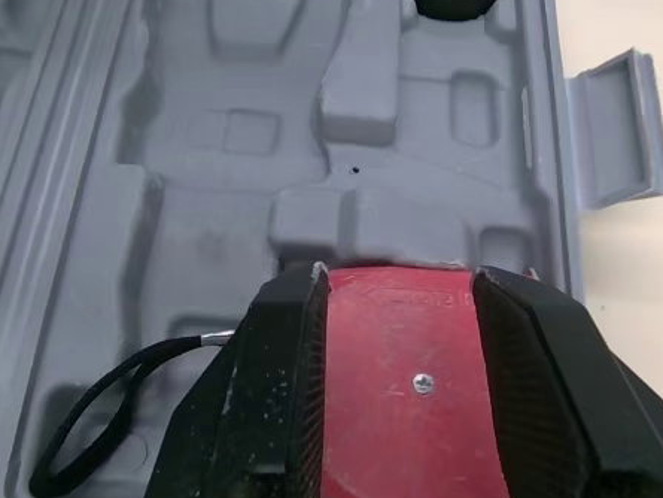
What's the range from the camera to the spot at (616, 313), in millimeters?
about 152mm
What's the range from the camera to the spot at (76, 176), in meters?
about 0.135m
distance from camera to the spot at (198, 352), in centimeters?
about 13.7cm
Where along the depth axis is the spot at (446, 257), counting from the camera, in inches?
about 5.3in
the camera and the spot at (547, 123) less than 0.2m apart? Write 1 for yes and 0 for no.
1
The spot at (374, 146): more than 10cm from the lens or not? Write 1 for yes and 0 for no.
1
